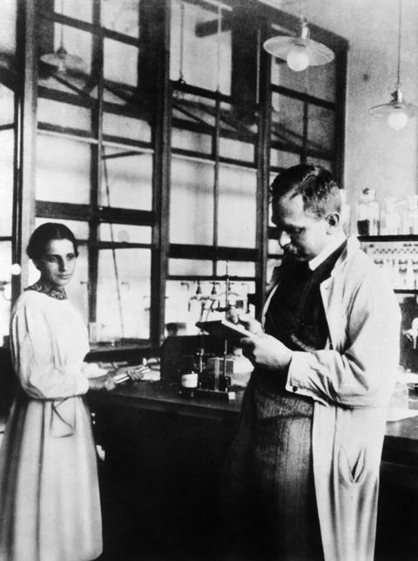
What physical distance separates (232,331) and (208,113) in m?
3.89

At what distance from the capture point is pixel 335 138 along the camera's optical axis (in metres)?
6.69

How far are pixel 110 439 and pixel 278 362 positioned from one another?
1528 mm

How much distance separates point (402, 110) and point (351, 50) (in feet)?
6.90

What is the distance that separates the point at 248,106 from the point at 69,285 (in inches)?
94.0

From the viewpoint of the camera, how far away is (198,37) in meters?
5.62

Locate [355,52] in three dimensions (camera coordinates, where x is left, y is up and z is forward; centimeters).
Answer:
(-145, 225, 662)

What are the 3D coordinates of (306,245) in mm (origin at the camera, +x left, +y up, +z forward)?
(-281, 102, 1938)

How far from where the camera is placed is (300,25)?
3830 millimetres

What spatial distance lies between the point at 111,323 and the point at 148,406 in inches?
85.6

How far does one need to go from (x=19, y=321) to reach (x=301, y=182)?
128 centimetres

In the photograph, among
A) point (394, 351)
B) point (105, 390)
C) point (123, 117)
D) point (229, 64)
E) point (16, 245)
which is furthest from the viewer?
point (229, 64)

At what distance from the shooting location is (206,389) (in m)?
2.83

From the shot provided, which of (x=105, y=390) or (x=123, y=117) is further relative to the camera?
(x=123, y=117)

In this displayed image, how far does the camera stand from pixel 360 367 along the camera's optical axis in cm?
179

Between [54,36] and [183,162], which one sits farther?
[183,162]

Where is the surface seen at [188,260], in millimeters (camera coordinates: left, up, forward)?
(167, 160, 5465)

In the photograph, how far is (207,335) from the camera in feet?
10.8

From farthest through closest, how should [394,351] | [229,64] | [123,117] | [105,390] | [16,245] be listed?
1. [229,64]
2. [123,117]
3. [16,245]
4. [105,390]
5. [394,351]

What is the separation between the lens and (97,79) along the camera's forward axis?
473 centimetres

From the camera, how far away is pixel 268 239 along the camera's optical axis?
608 cm

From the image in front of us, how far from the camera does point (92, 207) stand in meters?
4.66

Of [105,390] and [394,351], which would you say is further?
[105,390]
